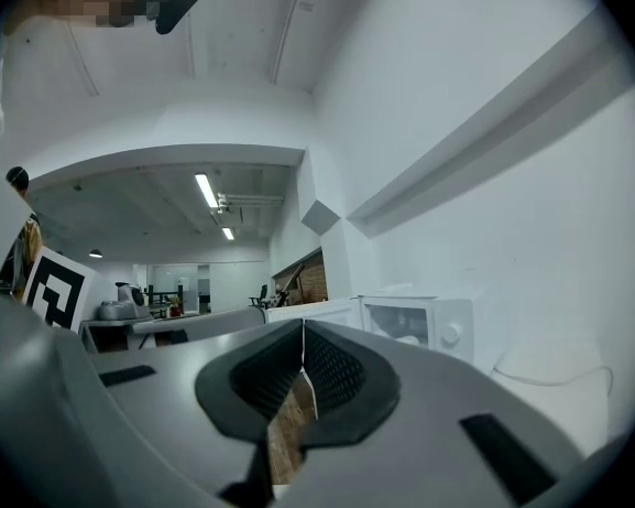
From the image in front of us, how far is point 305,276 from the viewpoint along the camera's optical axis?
2.597 meters

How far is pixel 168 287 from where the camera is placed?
3690 millimetres

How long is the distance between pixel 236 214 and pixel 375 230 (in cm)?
374.7

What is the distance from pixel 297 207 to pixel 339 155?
1.368 meters

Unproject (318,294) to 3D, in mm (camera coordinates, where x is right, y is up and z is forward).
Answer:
(16, -528, 2136)

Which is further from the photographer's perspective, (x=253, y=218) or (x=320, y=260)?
(x=253, y=218)

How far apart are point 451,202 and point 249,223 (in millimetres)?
4721

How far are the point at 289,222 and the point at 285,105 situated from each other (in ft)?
6.034

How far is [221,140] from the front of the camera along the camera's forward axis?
98.1 cm

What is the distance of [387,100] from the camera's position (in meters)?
0.585

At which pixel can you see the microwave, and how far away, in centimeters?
(419,321), 67.2 centimeters

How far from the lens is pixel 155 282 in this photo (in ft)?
11.615

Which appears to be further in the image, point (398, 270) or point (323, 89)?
point (323, 89)

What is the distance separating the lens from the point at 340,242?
1114 mm

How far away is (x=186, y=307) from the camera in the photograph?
12.441 feet

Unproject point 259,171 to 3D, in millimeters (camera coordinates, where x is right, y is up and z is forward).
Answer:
(-1078, 1528, 2745)

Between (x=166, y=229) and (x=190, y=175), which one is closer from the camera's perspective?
(x=190, y=175)

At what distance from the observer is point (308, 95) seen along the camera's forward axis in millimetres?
1400
